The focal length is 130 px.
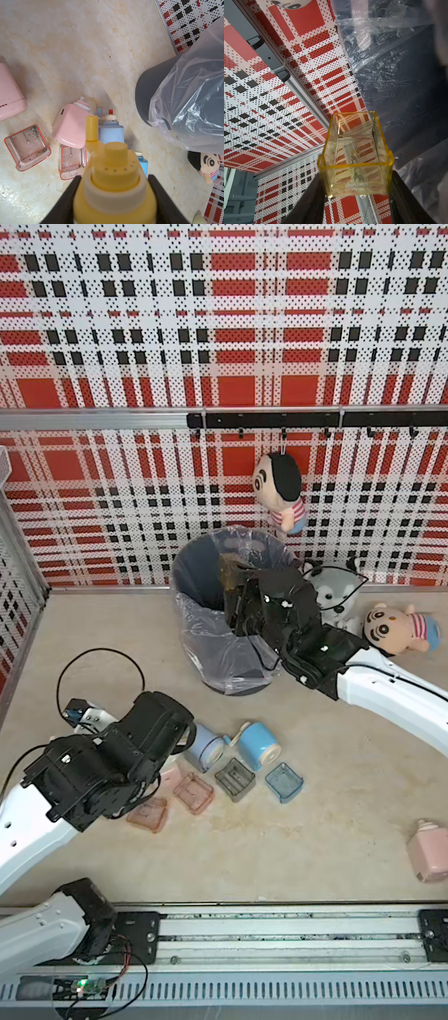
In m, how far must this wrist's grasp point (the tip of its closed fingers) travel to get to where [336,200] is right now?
0.581

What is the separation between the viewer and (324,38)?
35.2 cm

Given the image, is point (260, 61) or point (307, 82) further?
point (307, 82)

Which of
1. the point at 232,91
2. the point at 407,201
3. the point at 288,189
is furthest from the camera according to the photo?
the point at 288,189

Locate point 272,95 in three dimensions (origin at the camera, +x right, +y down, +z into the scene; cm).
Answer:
(-19.5, -4.8, 43.3)

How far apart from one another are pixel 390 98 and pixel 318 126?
1.456ft

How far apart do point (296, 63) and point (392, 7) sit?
29.6 cm

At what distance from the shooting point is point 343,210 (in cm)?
54.8

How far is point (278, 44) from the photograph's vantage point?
1.103 ft

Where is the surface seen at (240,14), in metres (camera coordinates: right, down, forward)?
(-0.168, -0.163, 0.253)

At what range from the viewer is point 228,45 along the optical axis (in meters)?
0.317

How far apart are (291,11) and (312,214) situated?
359 millimetres

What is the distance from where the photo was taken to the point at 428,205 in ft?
0.335

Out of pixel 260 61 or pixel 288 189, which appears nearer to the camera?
pixel 260 61

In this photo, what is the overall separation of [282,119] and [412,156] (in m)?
0.476

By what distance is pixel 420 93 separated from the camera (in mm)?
196

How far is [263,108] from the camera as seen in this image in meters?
0.463

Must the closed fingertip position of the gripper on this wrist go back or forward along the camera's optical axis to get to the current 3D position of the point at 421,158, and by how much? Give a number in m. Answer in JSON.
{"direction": "forward", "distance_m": 0.044}

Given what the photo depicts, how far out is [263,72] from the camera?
375mm

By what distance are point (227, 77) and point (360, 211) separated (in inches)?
24.11

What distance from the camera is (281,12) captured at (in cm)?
29.7

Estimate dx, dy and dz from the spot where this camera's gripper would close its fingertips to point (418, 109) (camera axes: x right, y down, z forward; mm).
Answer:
(123, -53, 99)

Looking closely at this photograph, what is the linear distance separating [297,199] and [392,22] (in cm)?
76.3

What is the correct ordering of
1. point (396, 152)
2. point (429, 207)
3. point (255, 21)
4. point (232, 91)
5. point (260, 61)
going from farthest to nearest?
point (232, 91)
point (260, 61)
point (255, 21)
point (396, 152)
point (429, 207)

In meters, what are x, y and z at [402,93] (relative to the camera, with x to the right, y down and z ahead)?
(0.119, -0.031, 0.207)

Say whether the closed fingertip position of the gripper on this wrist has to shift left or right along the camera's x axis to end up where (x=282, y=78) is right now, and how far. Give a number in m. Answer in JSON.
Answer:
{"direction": "left", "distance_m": 0.137}

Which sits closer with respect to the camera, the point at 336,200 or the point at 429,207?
the point at 429,207
